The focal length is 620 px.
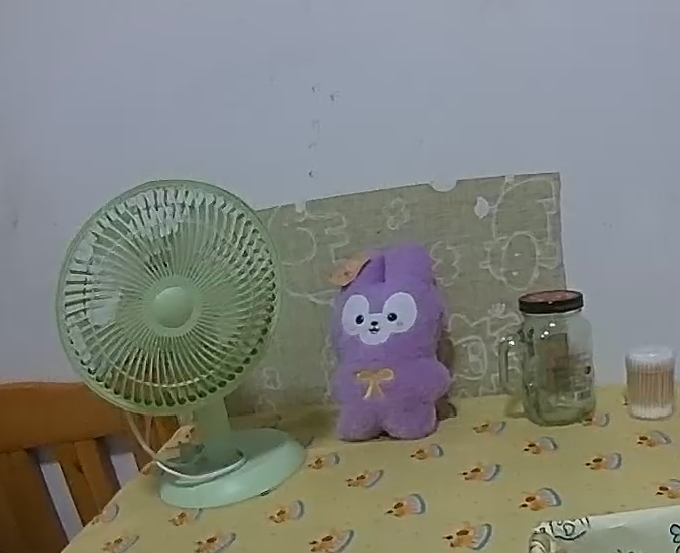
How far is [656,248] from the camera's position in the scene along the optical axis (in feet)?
2.311

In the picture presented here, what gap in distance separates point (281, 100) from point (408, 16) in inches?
7.46

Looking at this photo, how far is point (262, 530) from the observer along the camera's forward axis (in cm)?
53.2

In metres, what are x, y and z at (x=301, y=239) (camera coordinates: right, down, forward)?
(-0.051, -0.049, 0.810)

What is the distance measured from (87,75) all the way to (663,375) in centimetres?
88.1

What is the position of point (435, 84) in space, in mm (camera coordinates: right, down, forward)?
(105, -243, 746)

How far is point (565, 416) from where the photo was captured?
25.18 inches

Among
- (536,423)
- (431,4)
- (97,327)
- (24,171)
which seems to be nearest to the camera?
(97,327)

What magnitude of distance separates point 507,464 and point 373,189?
0.384 m

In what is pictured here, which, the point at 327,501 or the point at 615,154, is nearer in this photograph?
the point at 327,501

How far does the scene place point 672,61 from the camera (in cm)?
67.1

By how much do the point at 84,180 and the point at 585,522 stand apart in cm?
83.1

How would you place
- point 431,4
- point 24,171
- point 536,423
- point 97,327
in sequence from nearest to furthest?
1. point 97,327
2. point 536,423
3. point 431,4
4. point 24,171

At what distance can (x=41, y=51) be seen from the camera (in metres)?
0.861

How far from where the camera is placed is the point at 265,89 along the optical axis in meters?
0.794

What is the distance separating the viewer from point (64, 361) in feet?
2.970

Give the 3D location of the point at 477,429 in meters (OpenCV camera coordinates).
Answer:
(0.155, 0.171, 0.669)

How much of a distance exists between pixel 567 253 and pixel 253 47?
492 millimetres

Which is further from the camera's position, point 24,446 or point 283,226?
point 24,446

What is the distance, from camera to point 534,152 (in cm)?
73.0

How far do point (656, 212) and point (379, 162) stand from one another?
34.9 centimetres

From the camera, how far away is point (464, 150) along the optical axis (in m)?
0.750

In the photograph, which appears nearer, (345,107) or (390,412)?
(390,412)
